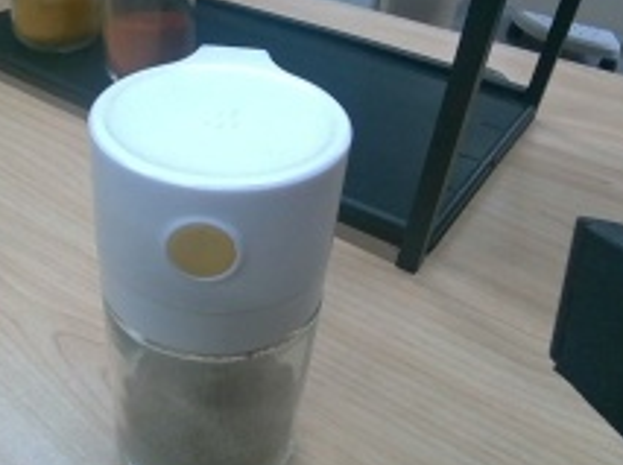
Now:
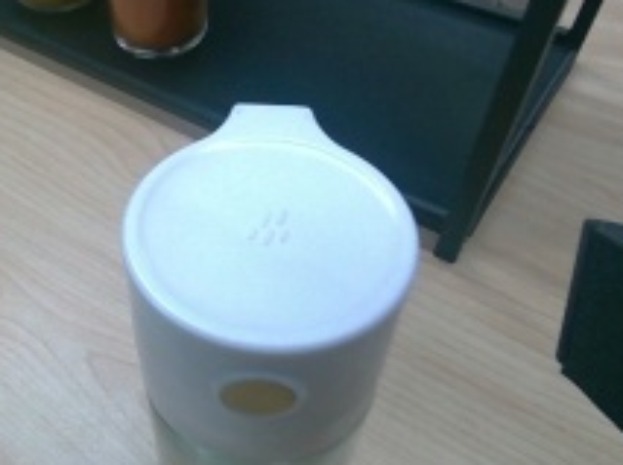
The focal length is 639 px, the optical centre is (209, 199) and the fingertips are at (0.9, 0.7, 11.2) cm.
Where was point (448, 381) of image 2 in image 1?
[406, 373]
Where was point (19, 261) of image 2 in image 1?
out of view
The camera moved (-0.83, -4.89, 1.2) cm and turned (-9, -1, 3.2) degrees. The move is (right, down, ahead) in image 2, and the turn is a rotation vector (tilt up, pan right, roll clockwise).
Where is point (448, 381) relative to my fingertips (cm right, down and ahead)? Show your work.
Same point in image 1: (406, 373)
Lens distortion: small
With the camera's turn undone = (406, 373) rotated by (9, 1, -3.2) degrees = (419, 258)
Parallax in y = 258 − 381 = -123 px
Pixels from centre = 258 − 199 = 59 px
Depth = (focal length × move down − pixels from centre × move ahead) / parallax = (639 × (-4.89) − 59 × 1.2) / (-123) = (-3124.71 − 70.8) / (-123) = -3195.51 / (-123) = 26.0 cm
Right of the camera = (x − centre x) × depth / focal length = (448 − 209) × 26.0 / 639 = 9.7 cm
Down from the camera = (y − centre y) × depth / focal length = (381 − 199) × 26.0 / 639 = 7.4 cm
From the fingertips = (right, down, depth) − fingertips = (9.7, 7.4, 26.0) − (0.9, 0.7, 11.2) = (8.8, 6.7, 14.8) cm
Would the fingertips close on that exact spot? no
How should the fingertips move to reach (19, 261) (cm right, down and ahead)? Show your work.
Same point in image 1: out of view, so can't triangulate
Depth by eye ≈ 31.2 cm
Right of the camera = (x − centre x) × depth / focal length = (19 − 209) × 31.2 / 639 = -9.3 cm
Down from the camera = (y − centre y) × depth / focal length = (261 − 199) × 31.2 / 639 = 3.0 cm
From the fingertips = (right, down, depth) − fingertips = (-9.3, 3.0, 31.2) − (0.9, 0.7, 11.2) = (-10.2, 2.3, 20.0) cm
Would the fingertips close on that exact spot? no
